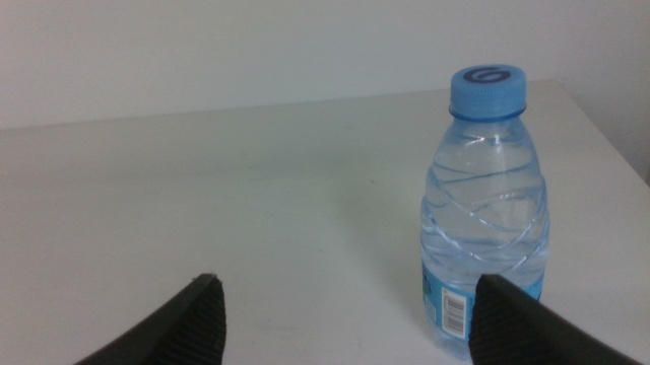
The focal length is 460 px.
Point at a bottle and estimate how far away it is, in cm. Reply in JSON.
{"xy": [483, 234], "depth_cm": 21.2}
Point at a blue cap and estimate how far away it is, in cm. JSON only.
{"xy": [489, 85], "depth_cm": 18.7}
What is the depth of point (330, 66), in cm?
60.6
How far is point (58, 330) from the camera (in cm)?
33.3
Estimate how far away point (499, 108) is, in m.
0.188
